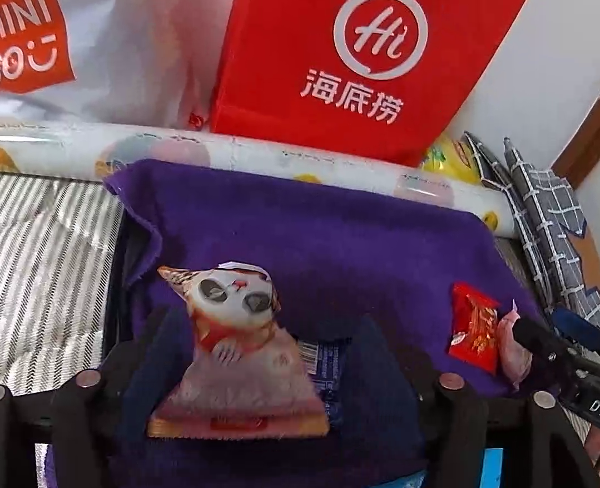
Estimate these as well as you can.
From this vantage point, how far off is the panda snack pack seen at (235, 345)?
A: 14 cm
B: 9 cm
A
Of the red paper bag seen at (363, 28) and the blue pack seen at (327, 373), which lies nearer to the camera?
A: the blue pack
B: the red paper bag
A
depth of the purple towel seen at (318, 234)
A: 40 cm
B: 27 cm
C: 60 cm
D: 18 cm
B
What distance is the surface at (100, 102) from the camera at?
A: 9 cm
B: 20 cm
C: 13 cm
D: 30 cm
B
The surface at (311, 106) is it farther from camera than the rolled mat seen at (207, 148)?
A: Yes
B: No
A
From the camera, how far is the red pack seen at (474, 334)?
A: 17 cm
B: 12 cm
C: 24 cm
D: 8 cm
C
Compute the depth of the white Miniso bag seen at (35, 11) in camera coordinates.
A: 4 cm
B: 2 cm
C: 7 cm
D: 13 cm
D
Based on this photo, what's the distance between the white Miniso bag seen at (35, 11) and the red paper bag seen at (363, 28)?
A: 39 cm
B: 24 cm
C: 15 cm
B
